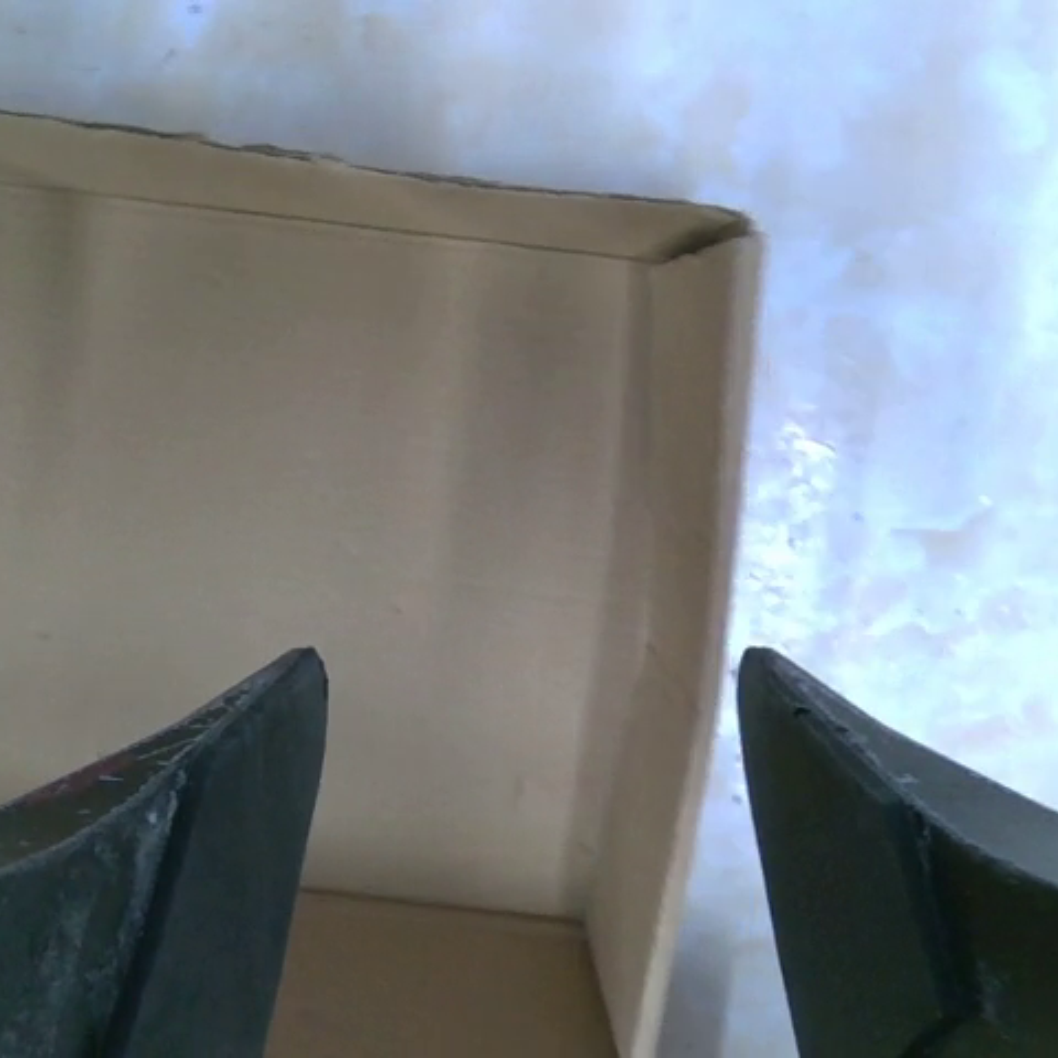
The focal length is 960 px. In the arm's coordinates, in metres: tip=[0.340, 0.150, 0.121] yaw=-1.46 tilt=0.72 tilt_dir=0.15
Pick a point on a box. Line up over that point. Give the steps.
Box: at (117, 408)
Where the gripper would land: (550, 552)
Error right in the picture ~ -0.114 m
Error up in the picture ~ 0.038 m
Picture right, in the arm's axes = (cos(yaw), sin(yaw)) = (cos(-1.46), sin(-1.46)) = (0.111, -0.994)
Picture up, in the arm's axes = (-sin(yaw), cos(yaw)) = (0.994, 0.111)
Move = error right * picture right + error up * picture up = -0.114 * (0.111, -0.994) + 0.038 * (0.994, 0.111) = (0.025, 0.118) m
New position = tip + move = (0.340, 0.150) + (0.025, 0.118) = (0.365, 0.268) m
Distance to move = sqrt(0.025**2 + 0.118**2) = 0.121 m
Lined up already (within 0.02 m)? 0.121 >= 0.02, so no
